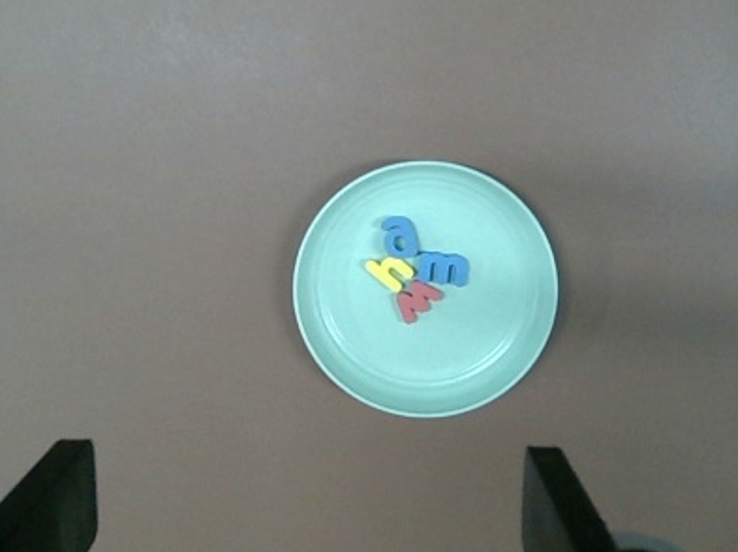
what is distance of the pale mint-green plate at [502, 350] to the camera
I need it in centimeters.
about 57.2 cm

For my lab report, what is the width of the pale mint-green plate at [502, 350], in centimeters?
about 20.2 cm

